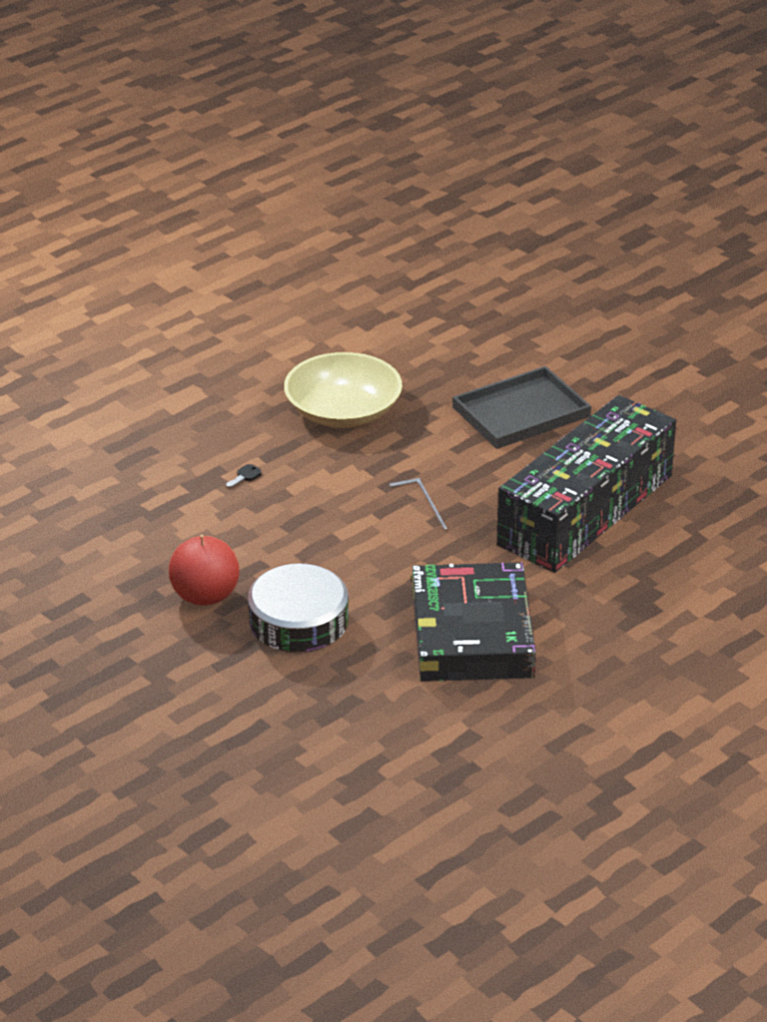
For this image, determine the depth of the tray @ 521,407. Report lengths in meters. Tell me briefly. Answer: 2.31 m or so.
Estimate depth: the box @ 472,622. Report lengths in meters. Tell me briefly. Answer: 2.02 m, roughly.
Quick sanity check: the bowl @ 343,388 more than 1 m out from the camera? Answer: Yes.
What's the range from the camera to pixel 683,602? Report lengths in meters. Tell me briefly. Answer: 2.08 m, roughly.
